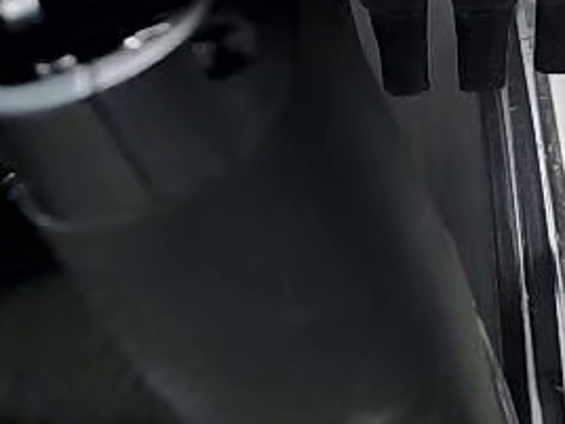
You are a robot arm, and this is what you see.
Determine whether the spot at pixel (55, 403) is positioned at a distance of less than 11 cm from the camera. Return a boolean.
false

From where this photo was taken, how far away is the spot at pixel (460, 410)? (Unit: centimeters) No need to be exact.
approx. 10 cm

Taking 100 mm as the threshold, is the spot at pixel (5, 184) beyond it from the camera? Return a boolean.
true

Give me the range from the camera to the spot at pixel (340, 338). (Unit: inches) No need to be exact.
approx. 3 in

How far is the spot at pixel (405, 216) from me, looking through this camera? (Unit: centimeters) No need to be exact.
approx. 8 cm

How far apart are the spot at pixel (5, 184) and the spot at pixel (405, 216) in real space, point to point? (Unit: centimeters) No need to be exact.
approx. 15 cm

